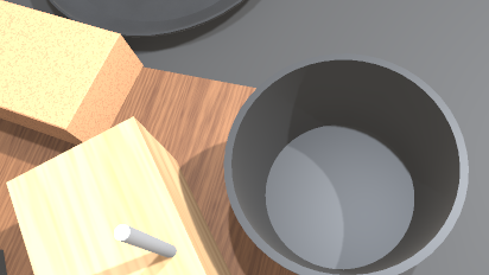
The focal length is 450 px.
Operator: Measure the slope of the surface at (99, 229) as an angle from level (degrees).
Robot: 0
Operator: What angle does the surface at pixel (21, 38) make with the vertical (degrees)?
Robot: 90
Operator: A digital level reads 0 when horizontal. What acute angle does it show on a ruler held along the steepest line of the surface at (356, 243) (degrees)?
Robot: 0
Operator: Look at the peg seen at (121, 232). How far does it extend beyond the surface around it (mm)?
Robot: 56
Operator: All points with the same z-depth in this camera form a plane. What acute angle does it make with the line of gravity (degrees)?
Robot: 66
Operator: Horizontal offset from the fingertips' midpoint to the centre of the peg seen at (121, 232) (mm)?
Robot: 71
